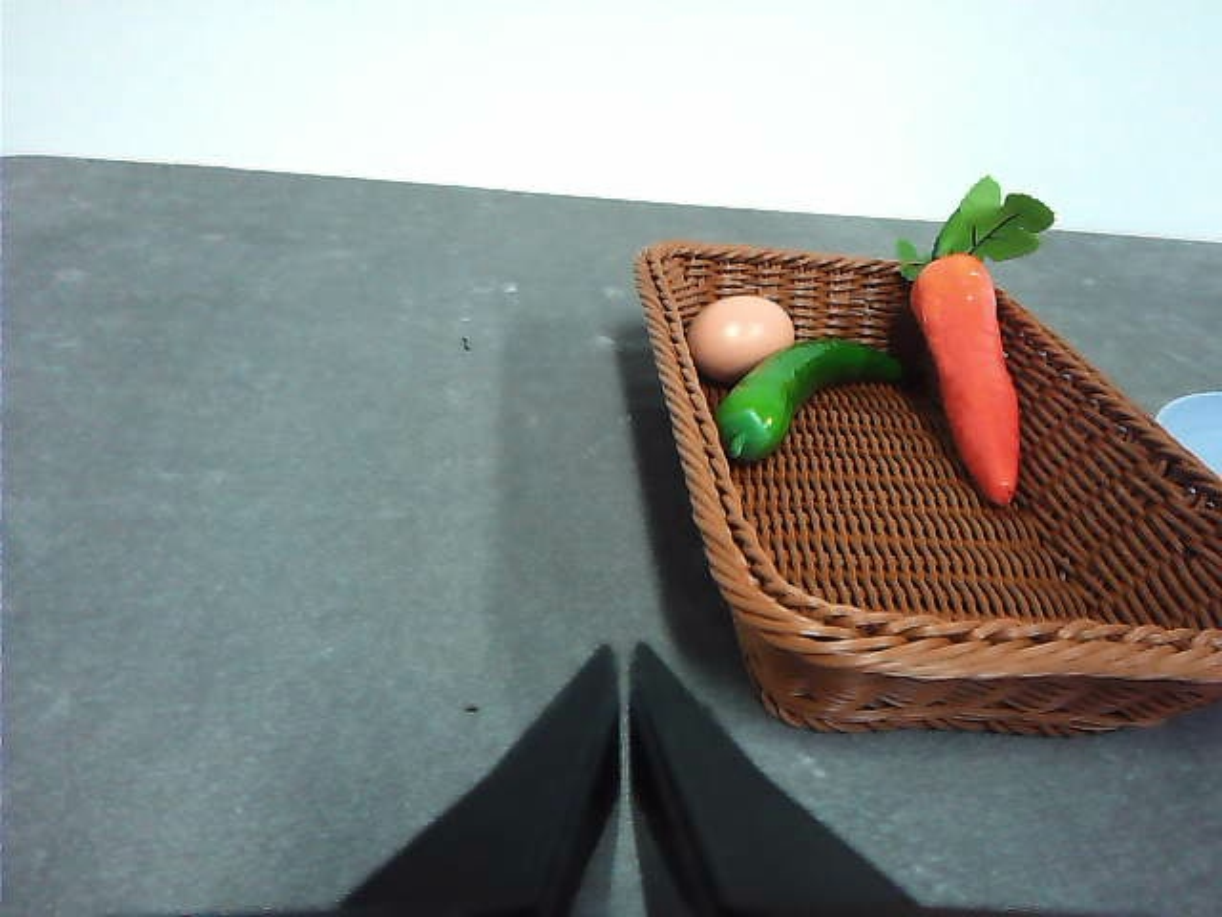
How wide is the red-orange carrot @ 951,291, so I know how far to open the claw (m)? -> 0.031 m wide.
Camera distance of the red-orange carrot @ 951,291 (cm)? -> Somewhere near 43.2 cm.
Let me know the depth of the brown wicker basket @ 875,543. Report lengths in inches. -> Looks like 13.9 in.
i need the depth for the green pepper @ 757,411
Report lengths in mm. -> 371 mm or so.
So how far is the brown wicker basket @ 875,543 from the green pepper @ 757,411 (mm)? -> I'd say 73 mm.
